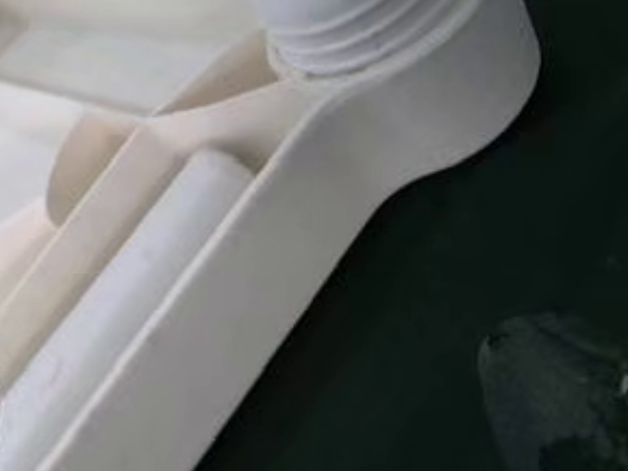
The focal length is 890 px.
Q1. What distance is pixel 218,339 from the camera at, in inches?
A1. 7.3 inches

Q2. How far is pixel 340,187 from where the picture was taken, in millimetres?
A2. 198 millimetres

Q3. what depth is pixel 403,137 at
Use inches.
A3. 7.8 inches

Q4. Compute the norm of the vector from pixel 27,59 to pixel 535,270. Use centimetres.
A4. 25.5 centimetres

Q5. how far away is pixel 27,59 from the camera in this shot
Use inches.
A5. 14.1 inches

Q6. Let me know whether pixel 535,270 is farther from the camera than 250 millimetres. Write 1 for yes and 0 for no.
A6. 0

